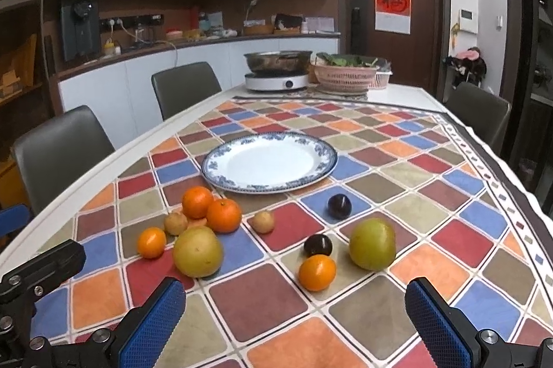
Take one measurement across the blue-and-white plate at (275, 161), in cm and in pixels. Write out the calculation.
Real size ≈ 21.5 cm
Opposite edges: (203, 173), (336, 153)
Size in pixels = √((336 − 203)² + (173 − 153)²) = 134 px
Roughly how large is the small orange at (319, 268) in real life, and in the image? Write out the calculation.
Real size ≈ 3.4 cm
Opposite edges: (304, 287), (329, 257)
Size in pixels = √((329 − 304)² + (287 − 257)²) = 39 px
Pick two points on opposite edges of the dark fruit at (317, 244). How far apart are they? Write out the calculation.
Real size ≈ 2.7 cm
Opposite edges: (303, 244), (332, 244)
Size in pixels = 332 − 303 = 29 px
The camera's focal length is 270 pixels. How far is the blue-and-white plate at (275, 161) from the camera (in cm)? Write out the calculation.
Depth = focal length × real size / size in pixels = 270 × 21.5 / 134 = 43.3 cm
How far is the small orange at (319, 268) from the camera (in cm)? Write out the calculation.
Depth = focal length × real size / size in pixels = 270 × 3.4 / 39 = 23.5 cm
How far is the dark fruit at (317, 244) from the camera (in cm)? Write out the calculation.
Depth = focal length × real size / size in pixels = 270 × 2.7 / 29 = 25.1 cm
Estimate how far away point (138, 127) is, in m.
1.140
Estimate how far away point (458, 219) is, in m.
0.306
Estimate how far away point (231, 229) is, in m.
0.288
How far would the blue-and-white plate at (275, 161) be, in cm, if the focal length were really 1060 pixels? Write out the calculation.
Depth = focal length × real size / size in pixels = 1060 × 21.5 / 134 = 170.1 cm
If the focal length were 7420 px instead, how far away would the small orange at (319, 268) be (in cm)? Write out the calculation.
Depth = focal length × real size / size in pixels = 7420 × 3.4 / 39 = 646.9 cm
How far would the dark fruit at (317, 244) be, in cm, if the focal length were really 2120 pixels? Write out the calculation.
Depth = focal length × real size / size in pixels = 2120 × 2.7 / 29 = 197.4 cm
